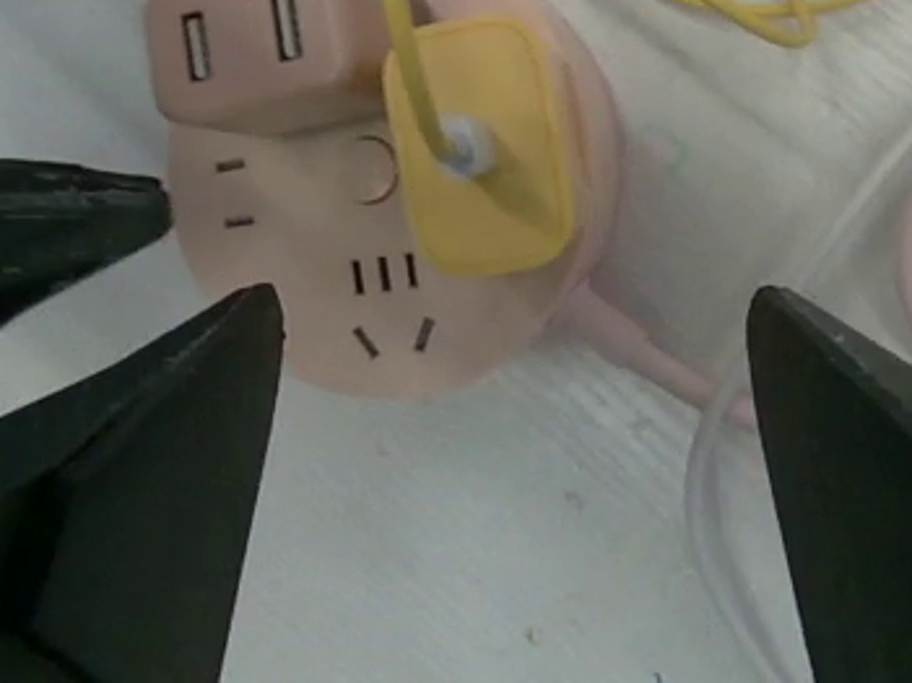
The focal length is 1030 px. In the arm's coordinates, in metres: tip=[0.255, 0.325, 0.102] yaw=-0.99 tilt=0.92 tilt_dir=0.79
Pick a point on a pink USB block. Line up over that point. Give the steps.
Pink USB block: pixel (274, 45)
Spot straight below the gripper: (620, 274)
Error right in the picture: about -0.046 m
Error up in the picture: about 0.042 m
Picture right, in the arm's axes = (cos(yaw), sin(yaw)) = (cos(-0.99), sin(-0.99)) = (0.549, -0.836)
Picture up, in the arm's axes = (-sin(yaw), cos(yaw)) = (0.836, 0.549)
Move = error right * picture right + error up * picture up = -0.046 * (0.549, -0.836) + 0.042 * (0.836, 0.549) = (0.010, 0.062) m
Target = tip + move = (0.255, 0.325) + (0.010, 0.062) = (0.265, 0.387) m
Length of the move = sqrt(0.010^2 + 0.062^2) = 0.063 m
Lined up before moving (within 0.02 m)? 0.063 >= 0.02, so no
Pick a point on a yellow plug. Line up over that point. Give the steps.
Yellow plug: pixel (497, 224)
Spot straight below the gripper: (620, 274)
Error right in the picture: about -0.008 m
Error up in the picture: about 0.012 m
Picture right, in the arm's axes = (cos(yaw), sin(yaw)) = (cos(-0.99), sin(-0.99)) = (0.549, -0.836)
Picture up, in the arm's axes = (-sin(yaw), cos(yaw)) = (0.836, 0.549)
Move = error right * picture right + error up * picture up = -0.008 * (0.549, -0.836) + 0.012 * (0.836, 0.549) = (0.006, 0.013) m
Target = tip + move = (0.255, 0.325) + (0.006, 0.013) = (0.261, 0.338) m
Length of the move = sqrt(0.006^2 + 0.013^2) = 0.014 m
Lined up before moving (within 0.02 m)? 0.014 < 0.02, so yes
